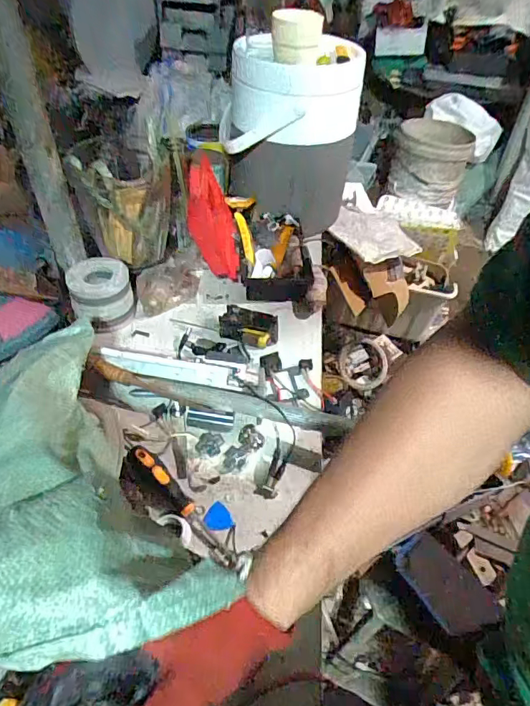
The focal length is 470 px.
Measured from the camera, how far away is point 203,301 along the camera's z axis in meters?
0.83

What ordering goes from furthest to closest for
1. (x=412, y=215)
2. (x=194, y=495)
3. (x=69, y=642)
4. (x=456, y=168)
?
(x=456, y=168) → (x=412, y=215) → (x=194, y=495) → (x=69, y=642)

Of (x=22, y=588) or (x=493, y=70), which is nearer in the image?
(x=22, y=588)

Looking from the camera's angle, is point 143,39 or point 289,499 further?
point 143,39

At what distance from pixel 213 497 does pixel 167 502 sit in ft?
0.18

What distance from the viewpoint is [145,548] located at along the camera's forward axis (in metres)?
0.32

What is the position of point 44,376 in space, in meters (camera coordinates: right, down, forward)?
(-0.227, 0.024, 0.488)

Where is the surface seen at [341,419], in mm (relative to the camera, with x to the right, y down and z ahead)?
(95, 82, 587)

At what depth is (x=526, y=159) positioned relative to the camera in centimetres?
223.3

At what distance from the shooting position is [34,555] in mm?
274

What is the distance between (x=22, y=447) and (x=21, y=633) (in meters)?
0.14

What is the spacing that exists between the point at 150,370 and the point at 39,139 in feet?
1.10

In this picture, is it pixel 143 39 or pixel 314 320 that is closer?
pixel 314 320

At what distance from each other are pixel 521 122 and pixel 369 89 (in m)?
0.71

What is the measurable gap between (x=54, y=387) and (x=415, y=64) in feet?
7.70

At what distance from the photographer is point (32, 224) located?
2.379 ft

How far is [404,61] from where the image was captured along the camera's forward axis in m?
2.19

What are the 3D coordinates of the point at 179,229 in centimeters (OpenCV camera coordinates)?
(-14.7, -21.3, 81.6)

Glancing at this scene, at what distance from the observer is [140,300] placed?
777mm

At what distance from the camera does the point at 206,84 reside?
4.370 feet

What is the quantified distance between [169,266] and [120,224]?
0.11 m

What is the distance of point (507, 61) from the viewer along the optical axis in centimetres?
223.6

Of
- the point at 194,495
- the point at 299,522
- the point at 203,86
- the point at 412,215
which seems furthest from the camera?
the point at 412,215
